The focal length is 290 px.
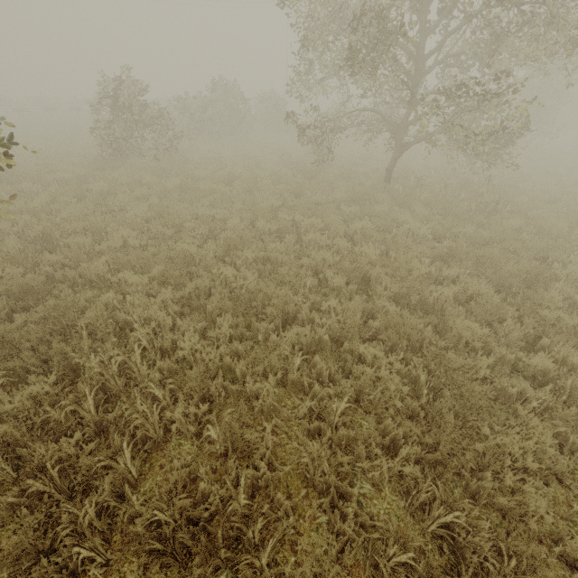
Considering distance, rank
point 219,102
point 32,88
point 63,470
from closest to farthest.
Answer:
1. point 63,470
2. point 219,102
3. point 32,88

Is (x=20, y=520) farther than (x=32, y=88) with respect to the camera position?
No

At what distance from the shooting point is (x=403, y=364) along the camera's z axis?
4.67 m

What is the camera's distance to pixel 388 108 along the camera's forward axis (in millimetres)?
13305

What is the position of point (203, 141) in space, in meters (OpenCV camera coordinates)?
(-5.30, -9.17, 17.95)

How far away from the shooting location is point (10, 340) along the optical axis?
427 cm

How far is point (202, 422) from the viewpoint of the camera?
3775mm

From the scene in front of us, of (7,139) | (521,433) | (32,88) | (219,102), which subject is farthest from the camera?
(32,88)

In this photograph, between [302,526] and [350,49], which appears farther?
[350,49]

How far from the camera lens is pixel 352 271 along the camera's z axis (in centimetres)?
625

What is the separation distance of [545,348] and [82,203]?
11554 mm

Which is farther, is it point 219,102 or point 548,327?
point 219,102

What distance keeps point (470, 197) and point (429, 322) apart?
290 inches

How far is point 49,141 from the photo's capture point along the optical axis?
56.9 feet

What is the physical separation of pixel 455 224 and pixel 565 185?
25.8ft

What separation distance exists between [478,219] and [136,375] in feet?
33.3

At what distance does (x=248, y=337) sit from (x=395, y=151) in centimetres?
948

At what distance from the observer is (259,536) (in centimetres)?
269

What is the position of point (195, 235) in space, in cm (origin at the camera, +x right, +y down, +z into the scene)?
(-242, -139, 749)

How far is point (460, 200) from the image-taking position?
415 inches

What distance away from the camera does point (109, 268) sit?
6.61m

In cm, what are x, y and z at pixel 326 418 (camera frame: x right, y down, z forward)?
(46, 158, 351)
